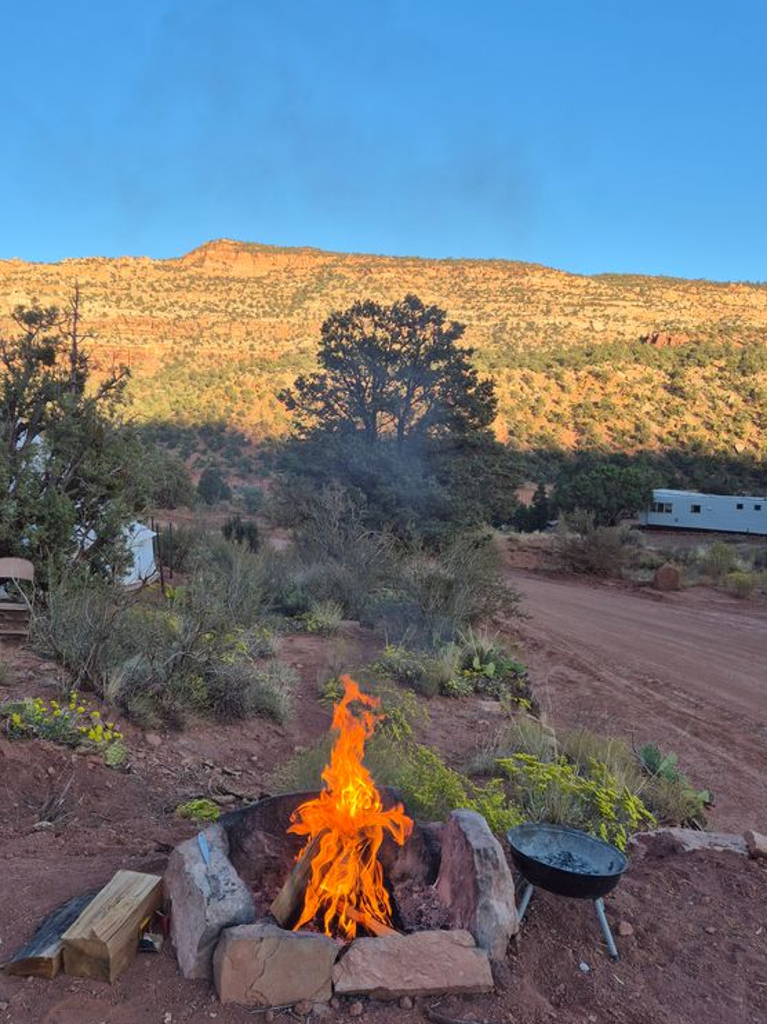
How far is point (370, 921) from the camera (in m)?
3.197
